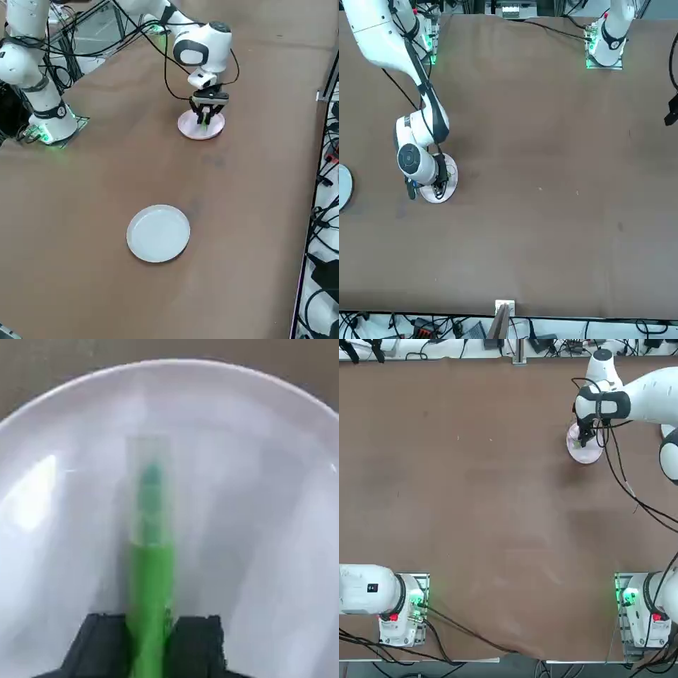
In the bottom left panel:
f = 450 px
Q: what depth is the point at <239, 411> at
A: The image puts the point at <239, 411> at a depth of 156 millimeters.
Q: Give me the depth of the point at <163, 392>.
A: The point at <163, 392> appears at a camera distance of 152 millimeters.
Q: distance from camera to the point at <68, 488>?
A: The camera's distance to the point at <68, 488> comes out to 158 millimeters.
